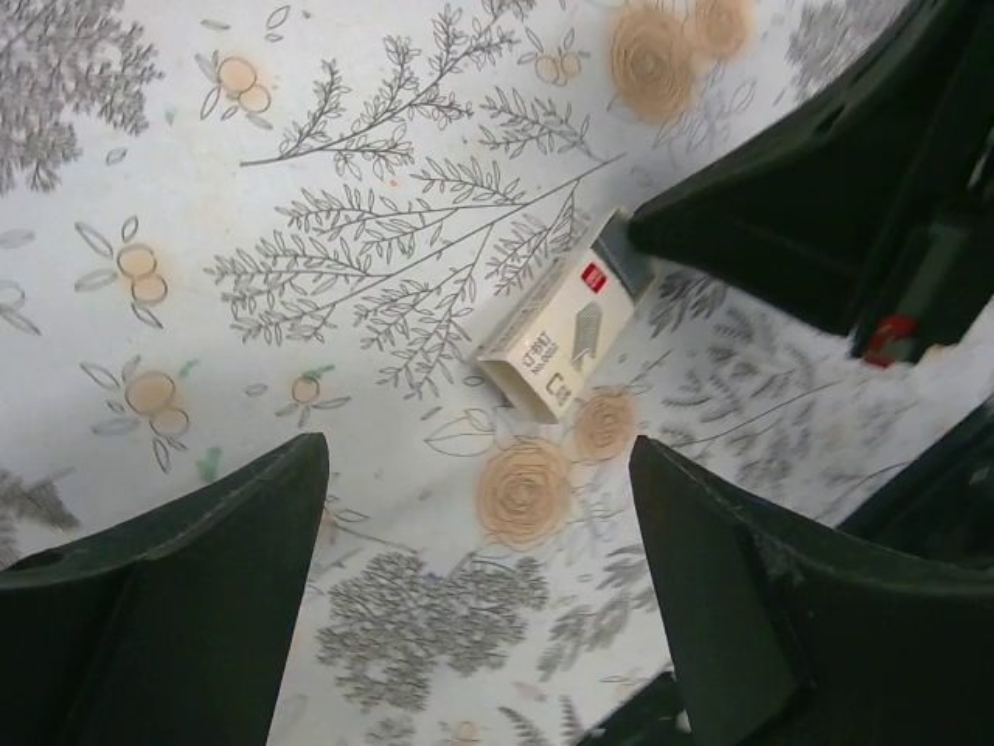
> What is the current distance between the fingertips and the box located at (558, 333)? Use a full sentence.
Distance from the claw tips to the box is estimated at 6.6 centimetres.
